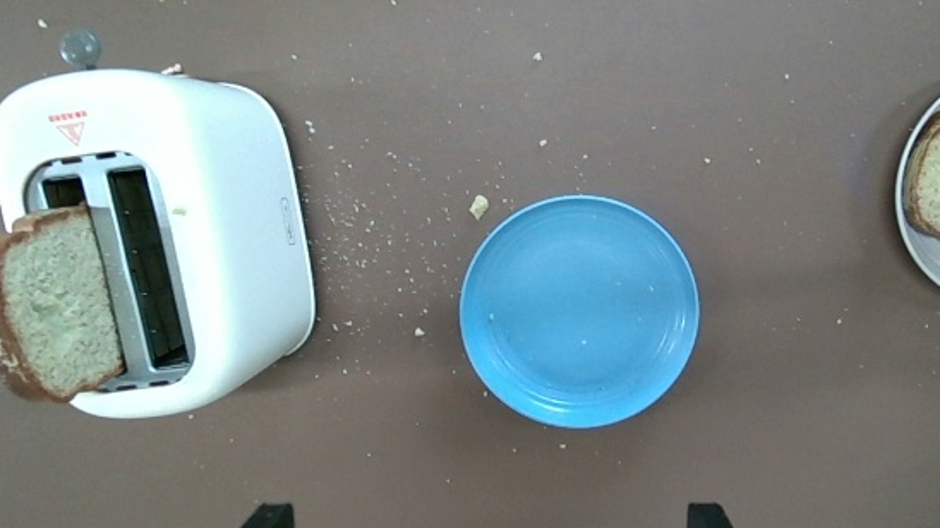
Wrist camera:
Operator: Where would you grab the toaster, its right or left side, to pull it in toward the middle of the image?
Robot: right
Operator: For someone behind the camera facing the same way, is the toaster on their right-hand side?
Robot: no
